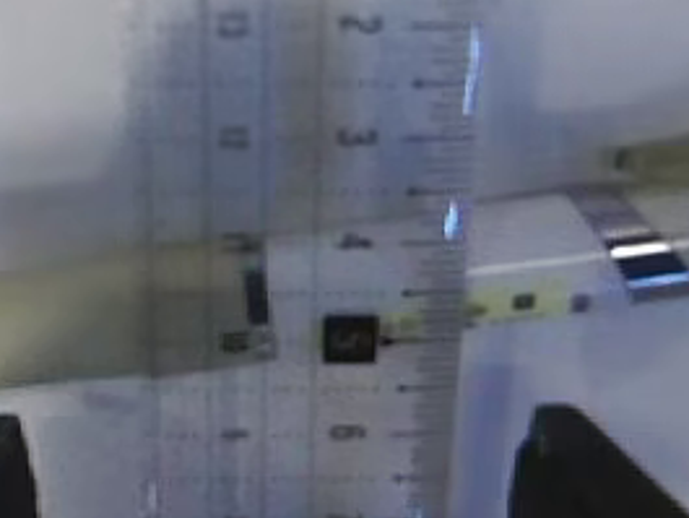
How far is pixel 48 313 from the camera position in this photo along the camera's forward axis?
118 millimetres

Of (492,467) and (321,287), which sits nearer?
(321,287)

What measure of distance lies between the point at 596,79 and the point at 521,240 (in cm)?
1.7

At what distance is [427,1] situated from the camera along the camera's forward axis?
11.5cm

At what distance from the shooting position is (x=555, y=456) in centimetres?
10.7

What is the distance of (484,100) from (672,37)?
0.018 metres

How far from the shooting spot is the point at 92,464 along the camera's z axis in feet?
0.442

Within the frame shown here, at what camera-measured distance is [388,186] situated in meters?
0.117

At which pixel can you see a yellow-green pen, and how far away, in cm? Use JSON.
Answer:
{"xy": [94, 324], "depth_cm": 11.8}

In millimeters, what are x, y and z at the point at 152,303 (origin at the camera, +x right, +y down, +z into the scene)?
(-18, 4, 118)

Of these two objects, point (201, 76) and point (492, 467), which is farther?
point (492, 467)

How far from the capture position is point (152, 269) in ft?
0.389

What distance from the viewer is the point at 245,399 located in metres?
0.121

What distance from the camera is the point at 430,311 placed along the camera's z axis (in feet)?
0.389

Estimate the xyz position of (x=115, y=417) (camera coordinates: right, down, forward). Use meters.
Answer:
(-0.024, 0.016, 0.133)

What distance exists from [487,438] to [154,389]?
3.7 cm

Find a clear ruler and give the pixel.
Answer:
(315, 123)

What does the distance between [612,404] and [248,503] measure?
0.039m
